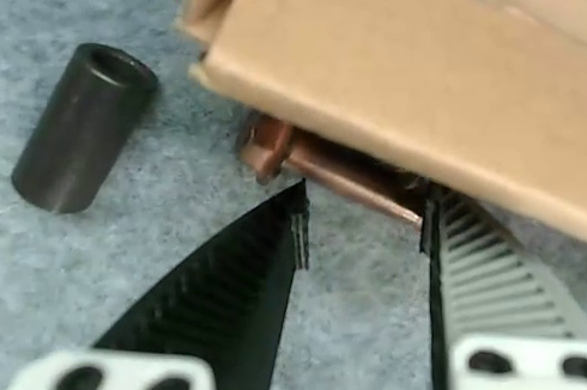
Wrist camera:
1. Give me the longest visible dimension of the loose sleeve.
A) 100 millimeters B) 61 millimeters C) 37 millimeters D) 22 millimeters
C)
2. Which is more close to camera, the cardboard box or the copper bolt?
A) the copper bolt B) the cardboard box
B)
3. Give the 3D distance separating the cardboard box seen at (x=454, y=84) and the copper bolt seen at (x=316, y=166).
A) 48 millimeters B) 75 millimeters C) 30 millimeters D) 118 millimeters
A)
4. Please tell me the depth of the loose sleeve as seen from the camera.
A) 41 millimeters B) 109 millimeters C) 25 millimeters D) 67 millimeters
B)
